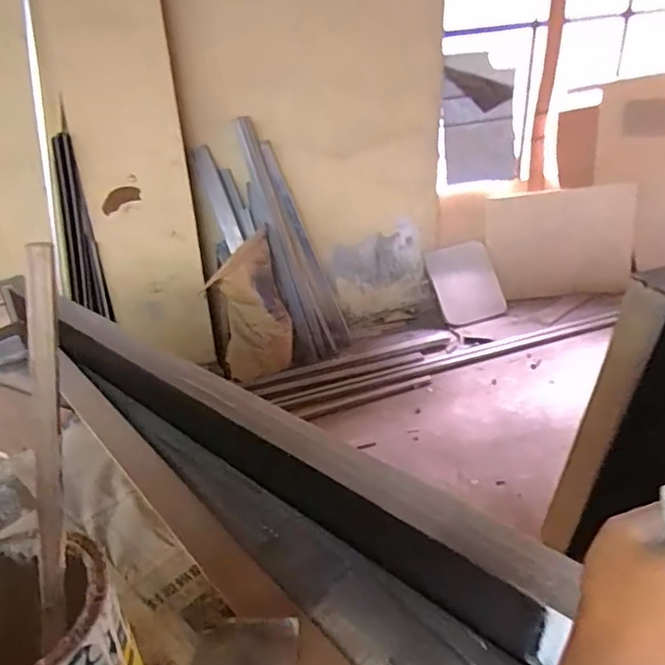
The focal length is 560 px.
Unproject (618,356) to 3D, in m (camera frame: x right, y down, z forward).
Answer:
(0.605, 0.055, 1.291)

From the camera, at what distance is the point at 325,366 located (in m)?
2.643

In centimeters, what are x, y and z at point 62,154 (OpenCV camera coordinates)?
(-110.9, -72.5, 221.8)

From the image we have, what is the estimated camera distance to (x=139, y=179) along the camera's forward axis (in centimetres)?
228.5

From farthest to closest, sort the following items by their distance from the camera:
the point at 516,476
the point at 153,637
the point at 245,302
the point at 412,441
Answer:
the point at 245,302
the point at 412,441
the point at 516,476
the point at 153,637

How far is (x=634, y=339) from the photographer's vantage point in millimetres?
1270

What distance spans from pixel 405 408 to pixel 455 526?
1.789 metres

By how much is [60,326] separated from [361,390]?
5.187 ft

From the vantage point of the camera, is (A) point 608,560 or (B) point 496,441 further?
(B) point 496,441

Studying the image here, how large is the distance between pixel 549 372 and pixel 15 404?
2.157 metres

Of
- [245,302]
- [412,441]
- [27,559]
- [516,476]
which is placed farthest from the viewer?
[245,302]

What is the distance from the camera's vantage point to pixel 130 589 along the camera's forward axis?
66.1 centimetres

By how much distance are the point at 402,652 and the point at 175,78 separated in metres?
2.336

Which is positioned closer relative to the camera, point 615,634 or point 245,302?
point 615,634

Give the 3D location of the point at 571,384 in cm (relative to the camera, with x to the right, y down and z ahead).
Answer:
(96.9, 22.1, 245.4)

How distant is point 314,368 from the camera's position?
263.1 centimetres

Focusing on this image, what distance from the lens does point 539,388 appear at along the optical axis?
8.122 ft

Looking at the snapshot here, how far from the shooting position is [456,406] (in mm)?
2407

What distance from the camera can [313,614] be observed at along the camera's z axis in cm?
63.2

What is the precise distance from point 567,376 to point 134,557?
7.182ft

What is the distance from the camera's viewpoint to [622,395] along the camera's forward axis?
1292 mm

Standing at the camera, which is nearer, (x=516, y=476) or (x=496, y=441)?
(x=516, y=476)

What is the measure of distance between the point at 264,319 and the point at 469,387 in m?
0.933
